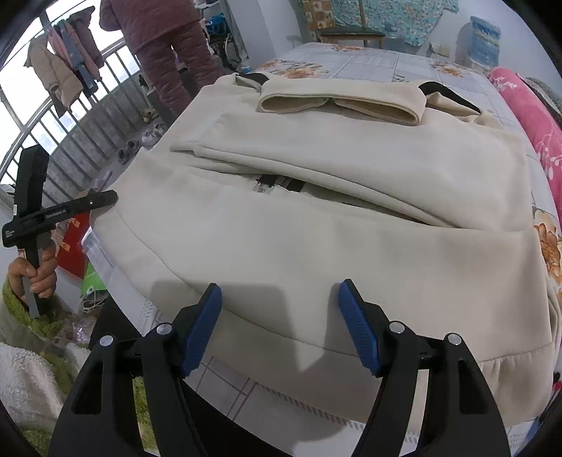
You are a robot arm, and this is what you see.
straight-line distance the bed at (x=369, y=60) to the point at (x=291, y=127)	13.9 inches
sensor-to-bed at (x=369, y=60) distance	13.0 inches
Euclidean distance the point at (x=392, y=288) to the point at (x=189, y=220)	6.3 inches
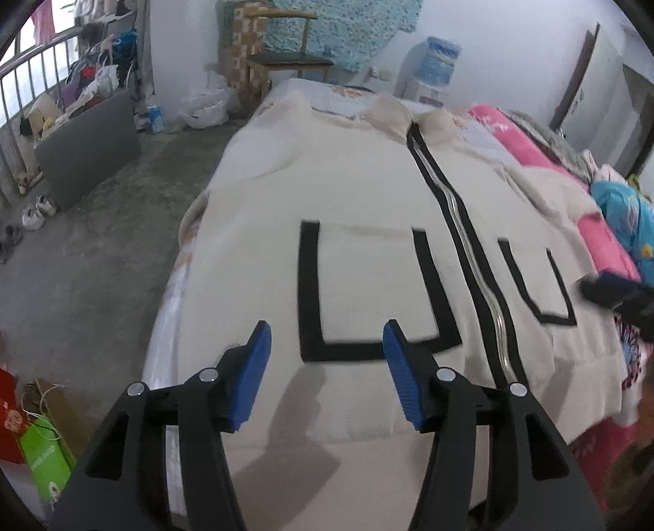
straight-line distance the pink flowered blanket at (x=532, y=152) to the cream jacket at (x=368, y=255)	24.7 inches
sensor-to-point at (x=458, y=68) distance	51.7 inches
Euclidean distance the point at (x=195, y=186) to the wooden chair at (x=288, y=62)	30.7 inches
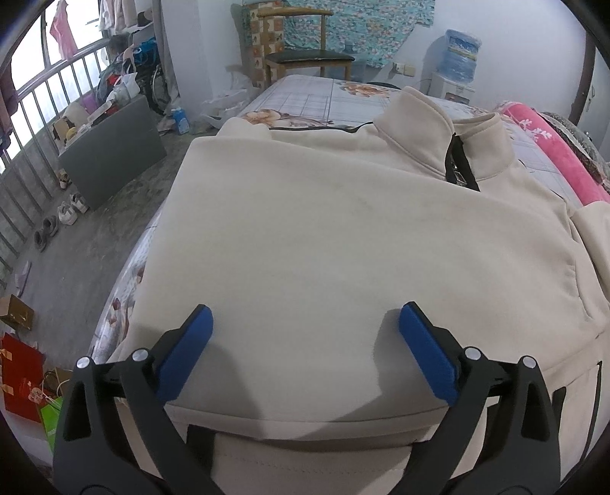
straight-line distance the point at (x=199, y=254) to the bed at (x=305, y=95)	12.4 inches
sensor-to-point at (x=199, y=254) distance	4.6 inches
Euclidean distance the point at (x=231, y=280) to the point at (x=139, y=108)	48.8 inches
